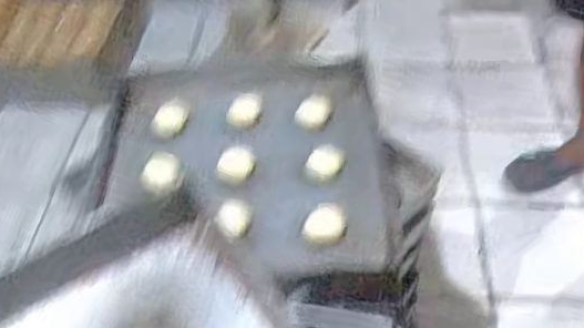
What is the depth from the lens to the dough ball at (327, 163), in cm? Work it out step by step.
Edge pixels: (305, 163), (344, 163)
Physical span across the view ≈ 6.3 cm
Span in pixels = 344 - 305 = 39 px
Focal length ≈ 670 px
Distance = focal length · physical span / span in pixels = 670 · 6.3 / 39 = 108.2 cm
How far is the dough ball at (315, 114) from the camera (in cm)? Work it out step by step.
Edge pixels: (295, 112), (332, 112)
Physical span across the view ≈ 6.3 cm
Span in pixels = 332 - 295 = 37 px
Distance = focal length · physical span / span in pixels = 670 · 6.3 / 37 = 114.1 cm
